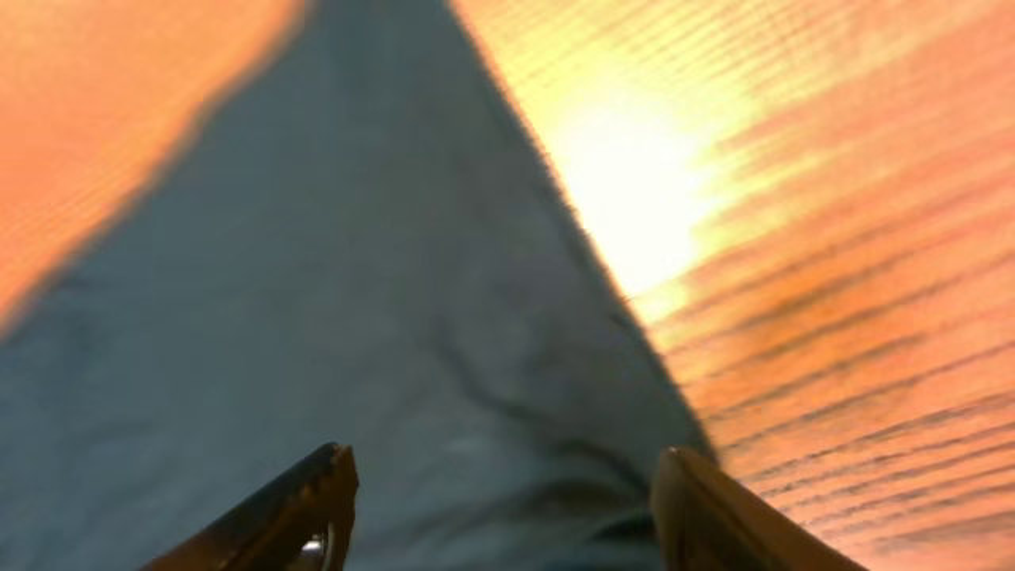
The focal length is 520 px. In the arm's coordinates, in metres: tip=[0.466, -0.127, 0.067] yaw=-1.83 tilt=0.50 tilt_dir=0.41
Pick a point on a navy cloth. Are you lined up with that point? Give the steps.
Navy cloth: at (343, 292)
Going straight down, the gripper lands at: (578, 381)
Offset right in the picture ≈ -0.092 m
Offset up in the picture ≈ 0.026 m
Picture right, in the arm's axes = (cos(yaw), sin(yaw)) = (cos(-1.83), sin(-1.83)) = (-0.256, -0.967)
Picture up, in the arm's axes = (-sin(yaw), cos(yaw)) = (0.967, -0.256)
Move = offset right × picture right + offset up × picture up = -0.092 × (-0.256, -0.967) + 0.026 × (0.967, -0.256) = (0.049, 0.082) m
Goal = tip + move = (0.466, -0.127) + (0.049, 0.082) = (0.515, -0.045) m
Length of the move = √(0.049² + 0.082²) = 0.096 m
Lined up (within 0.02 m)? 0.096 ≥ 0.02, so no
